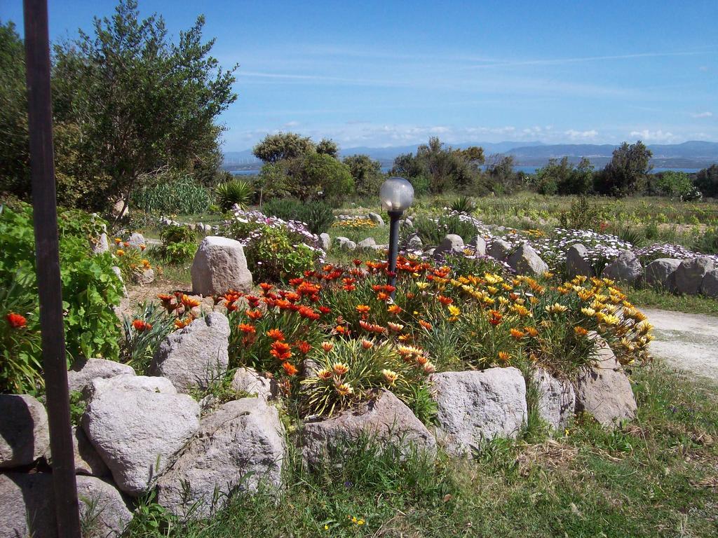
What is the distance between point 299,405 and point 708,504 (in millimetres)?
2635

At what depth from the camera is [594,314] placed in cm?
455

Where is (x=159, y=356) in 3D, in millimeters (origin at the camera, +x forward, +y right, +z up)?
(3273, -1221, -539)

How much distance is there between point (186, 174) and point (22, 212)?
8468mm

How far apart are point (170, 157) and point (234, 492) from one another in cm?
838

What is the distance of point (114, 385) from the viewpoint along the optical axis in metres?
2.79

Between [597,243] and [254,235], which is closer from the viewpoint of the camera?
[254,235]

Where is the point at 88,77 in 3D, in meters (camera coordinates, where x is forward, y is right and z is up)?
(9.12, -4.61, 3.27)

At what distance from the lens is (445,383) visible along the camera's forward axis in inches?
149

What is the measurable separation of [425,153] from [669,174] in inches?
575

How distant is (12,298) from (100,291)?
0.44 metres

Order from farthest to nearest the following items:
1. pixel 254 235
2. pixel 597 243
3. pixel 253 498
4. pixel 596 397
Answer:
pixel 597 243 → pixel 254 235 → pixel 596 397 → pixel 253 498

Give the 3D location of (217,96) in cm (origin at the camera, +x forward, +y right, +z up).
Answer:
(955, -252, 309)

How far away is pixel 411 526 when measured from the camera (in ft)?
9.59

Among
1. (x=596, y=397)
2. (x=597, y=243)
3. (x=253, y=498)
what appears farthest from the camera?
(x=597, y=243)

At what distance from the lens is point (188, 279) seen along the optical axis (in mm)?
7289

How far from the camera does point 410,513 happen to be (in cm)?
300

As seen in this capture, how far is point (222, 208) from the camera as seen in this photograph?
58.6 feet

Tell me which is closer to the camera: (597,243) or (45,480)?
(45,480)

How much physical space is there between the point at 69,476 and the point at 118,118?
8446mm

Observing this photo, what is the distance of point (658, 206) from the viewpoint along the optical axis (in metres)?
20.1

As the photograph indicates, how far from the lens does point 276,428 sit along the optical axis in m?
3.13
